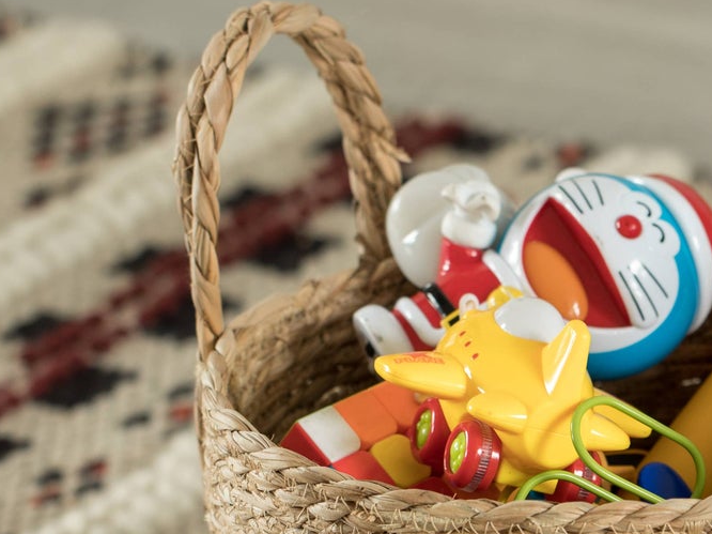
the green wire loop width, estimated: 2.6 centimeters
